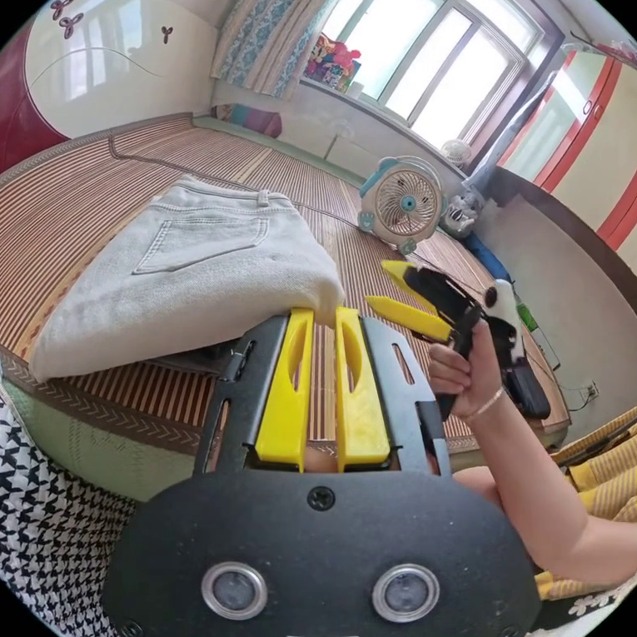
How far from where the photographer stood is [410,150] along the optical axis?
152.0 centimetres

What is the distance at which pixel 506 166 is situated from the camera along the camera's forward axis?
1.15 m

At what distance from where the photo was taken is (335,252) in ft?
2.11

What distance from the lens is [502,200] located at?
1550 mm

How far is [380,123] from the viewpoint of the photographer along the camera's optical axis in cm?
138.0

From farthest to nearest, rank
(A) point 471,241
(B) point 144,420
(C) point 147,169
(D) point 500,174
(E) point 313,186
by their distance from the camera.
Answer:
1. (A) point 471,241
2. (D) point 500,174
3. (E) point 313,186
4. (C) point 147,169
5. (B) point 144,420

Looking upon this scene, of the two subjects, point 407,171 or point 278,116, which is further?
point 278,116

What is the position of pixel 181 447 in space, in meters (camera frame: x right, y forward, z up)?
(-0.170, 0.236, -0.159)

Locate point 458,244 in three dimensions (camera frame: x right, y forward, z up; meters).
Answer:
(1.149, 1.674, 0.614)

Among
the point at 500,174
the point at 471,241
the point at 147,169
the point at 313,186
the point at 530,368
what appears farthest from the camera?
the point at 471,241

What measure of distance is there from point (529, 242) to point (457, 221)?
2.174 feet

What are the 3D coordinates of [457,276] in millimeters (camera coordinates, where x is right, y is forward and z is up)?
(721, 1081, 223)

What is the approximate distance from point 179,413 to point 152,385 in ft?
0.17

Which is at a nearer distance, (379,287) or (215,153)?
(379,287)

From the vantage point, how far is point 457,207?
1.69 metres

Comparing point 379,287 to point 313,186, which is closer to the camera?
point 379,287

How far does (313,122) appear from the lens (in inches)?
54.34

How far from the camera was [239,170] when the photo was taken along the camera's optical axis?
80.2 cm

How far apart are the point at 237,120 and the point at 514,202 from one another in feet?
7.90

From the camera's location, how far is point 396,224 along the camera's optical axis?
83.0 centimetres

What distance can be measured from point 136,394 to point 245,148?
4.216ft

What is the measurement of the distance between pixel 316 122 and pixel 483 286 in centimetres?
162.5

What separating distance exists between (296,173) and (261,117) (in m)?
0.83
